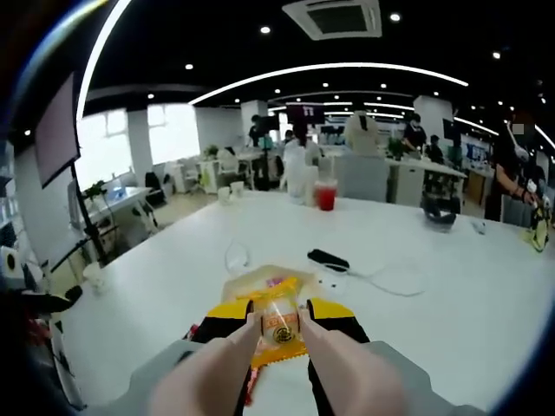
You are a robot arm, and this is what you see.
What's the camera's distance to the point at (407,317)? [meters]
0.255
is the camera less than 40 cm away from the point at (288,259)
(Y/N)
N
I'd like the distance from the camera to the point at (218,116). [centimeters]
542.8
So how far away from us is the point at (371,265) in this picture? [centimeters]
42.0
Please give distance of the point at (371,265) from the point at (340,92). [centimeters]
606.6
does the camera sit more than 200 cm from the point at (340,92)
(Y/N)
Y
